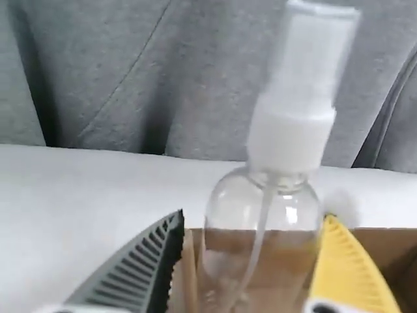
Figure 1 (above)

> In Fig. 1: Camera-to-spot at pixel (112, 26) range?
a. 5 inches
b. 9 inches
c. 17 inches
b
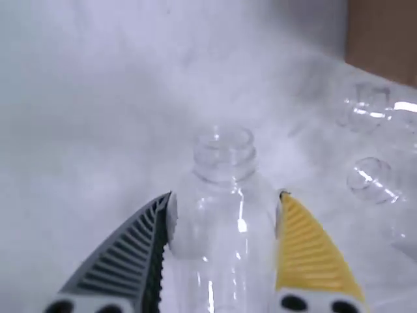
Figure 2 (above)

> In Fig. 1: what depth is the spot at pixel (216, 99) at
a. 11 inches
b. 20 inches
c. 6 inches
a
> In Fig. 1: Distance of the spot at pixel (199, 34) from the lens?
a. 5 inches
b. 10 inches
b
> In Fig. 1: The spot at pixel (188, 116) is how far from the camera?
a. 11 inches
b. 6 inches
a
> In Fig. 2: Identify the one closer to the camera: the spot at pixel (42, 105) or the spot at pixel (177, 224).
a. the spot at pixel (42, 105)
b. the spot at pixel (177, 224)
b
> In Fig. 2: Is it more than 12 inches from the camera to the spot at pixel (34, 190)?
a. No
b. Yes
a
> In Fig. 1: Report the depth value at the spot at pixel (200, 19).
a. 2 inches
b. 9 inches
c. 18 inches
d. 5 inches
b
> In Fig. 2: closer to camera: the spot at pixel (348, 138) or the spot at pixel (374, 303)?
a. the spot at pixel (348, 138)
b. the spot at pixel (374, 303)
a
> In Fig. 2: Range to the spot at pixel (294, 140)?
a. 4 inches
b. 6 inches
b
